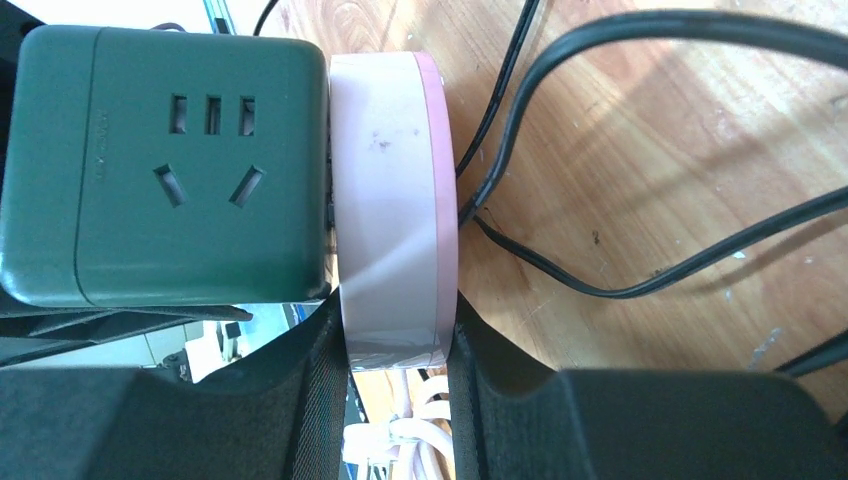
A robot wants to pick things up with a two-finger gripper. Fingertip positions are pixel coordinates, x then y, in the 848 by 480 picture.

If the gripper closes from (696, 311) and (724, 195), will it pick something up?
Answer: No

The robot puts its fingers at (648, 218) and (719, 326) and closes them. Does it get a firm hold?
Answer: Yes

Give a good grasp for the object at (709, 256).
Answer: [[673, 205], [750, 312]]

